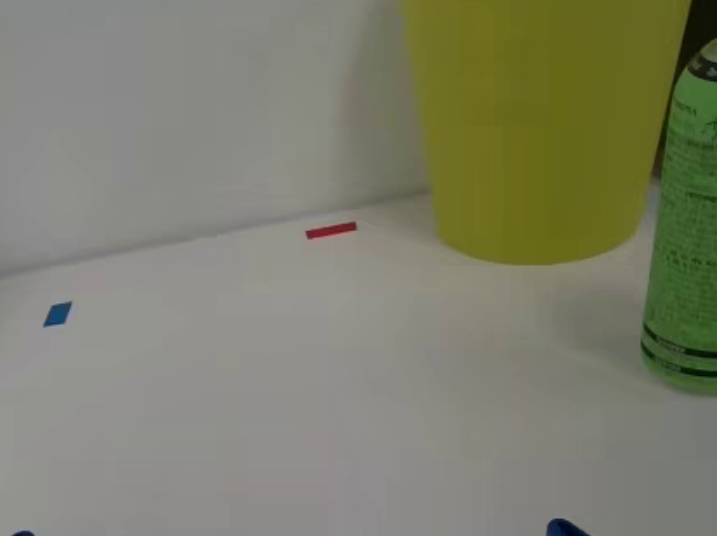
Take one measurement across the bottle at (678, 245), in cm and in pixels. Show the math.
Actual size: about 15.5 cm
Endpoints: (678, 77), (678, 384)
Size in the image = 384 - 77 = 307 px
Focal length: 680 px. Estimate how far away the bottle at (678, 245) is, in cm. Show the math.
Depth = focal length * actual size / size in the image = 680 * 15.5 / 307 = 34.3 cm
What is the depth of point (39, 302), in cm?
59.2
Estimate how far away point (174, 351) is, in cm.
48.6
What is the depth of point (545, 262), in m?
0.498
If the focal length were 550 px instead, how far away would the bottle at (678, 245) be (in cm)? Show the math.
Depth = focal length * actual size / size in the image = 550 * 15.5 / 307 = 27.8 cm
